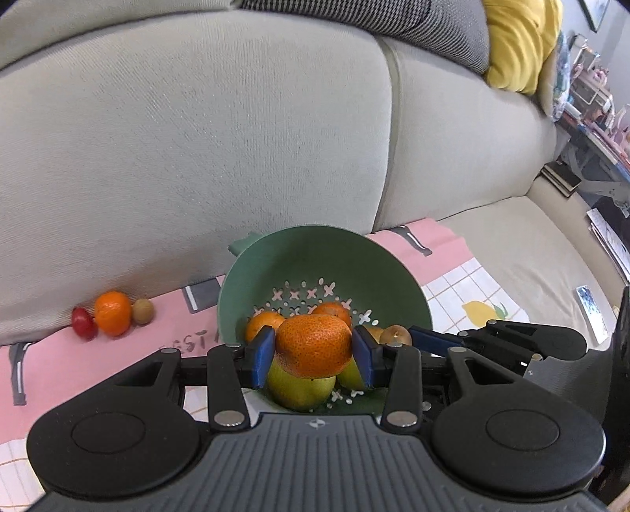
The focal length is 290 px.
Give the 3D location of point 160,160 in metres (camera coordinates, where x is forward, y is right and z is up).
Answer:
(0.223, -0.138, 0.092)

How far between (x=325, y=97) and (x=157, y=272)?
25.7 cm

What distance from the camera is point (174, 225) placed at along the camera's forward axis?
26.0 cm

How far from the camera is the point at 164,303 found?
0.28 metres

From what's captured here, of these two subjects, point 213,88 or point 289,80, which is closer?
point 213,88

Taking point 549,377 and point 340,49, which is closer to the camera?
point 549,377

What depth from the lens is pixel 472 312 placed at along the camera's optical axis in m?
0.34

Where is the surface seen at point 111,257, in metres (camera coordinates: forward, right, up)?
(0.234, -0.199, 0.006)

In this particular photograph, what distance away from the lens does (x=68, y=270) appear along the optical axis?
8.26 inches

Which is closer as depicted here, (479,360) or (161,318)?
(479,360)

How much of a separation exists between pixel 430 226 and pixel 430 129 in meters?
0.16

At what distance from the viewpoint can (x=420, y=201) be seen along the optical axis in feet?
1.50

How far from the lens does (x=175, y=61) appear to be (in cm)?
18.8

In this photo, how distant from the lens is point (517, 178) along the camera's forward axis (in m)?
0.63

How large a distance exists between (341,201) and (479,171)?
13.86 inches

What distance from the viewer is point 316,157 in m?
0.31

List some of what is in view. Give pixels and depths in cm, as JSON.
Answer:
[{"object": "green colander", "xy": [315, 252], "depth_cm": 30.6}, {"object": "tomato", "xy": [84, 323], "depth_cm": 22.6}, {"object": "mandarin", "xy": [313, 345], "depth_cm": 12.5}, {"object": "cloth", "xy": [169, 323], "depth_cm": 26.8}]

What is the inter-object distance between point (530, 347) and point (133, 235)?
0.33 metres
